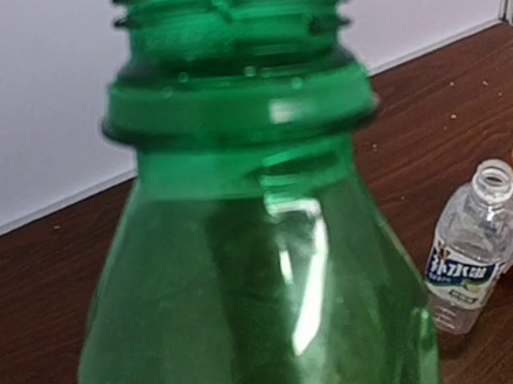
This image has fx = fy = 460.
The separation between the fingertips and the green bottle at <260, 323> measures 52 mm.
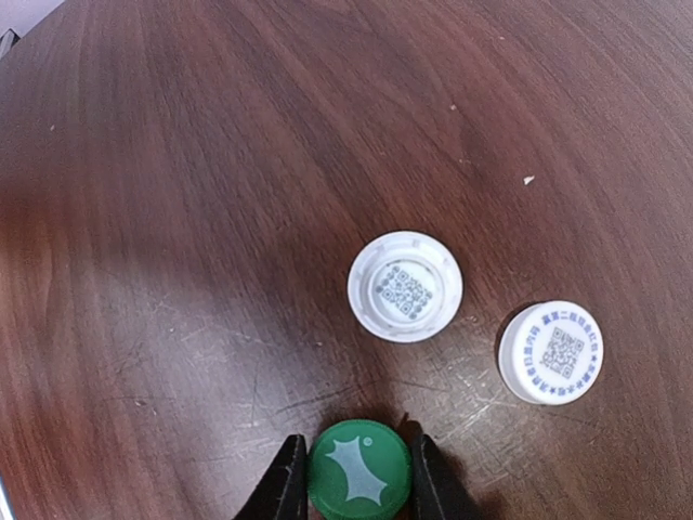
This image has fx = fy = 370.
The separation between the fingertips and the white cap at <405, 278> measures 51 mm.
